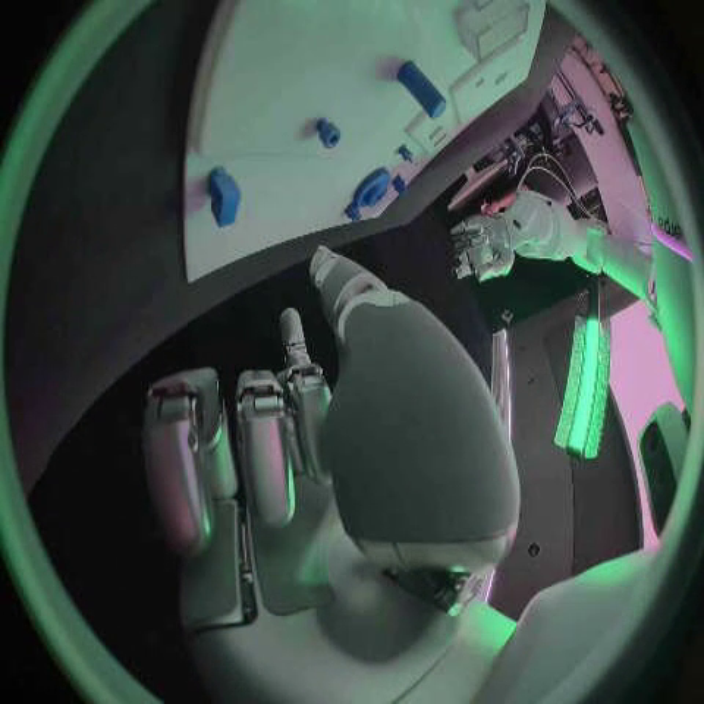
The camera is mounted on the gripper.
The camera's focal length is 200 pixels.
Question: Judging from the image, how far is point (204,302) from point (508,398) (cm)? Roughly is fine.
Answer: 248

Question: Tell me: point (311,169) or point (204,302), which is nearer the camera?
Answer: point (311,169)

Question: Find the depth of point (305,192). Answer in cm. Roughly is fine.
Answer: 18

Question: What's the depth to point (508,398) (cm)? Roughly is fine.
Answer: 170

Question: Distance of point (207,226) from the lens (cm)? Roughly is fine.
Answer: 12

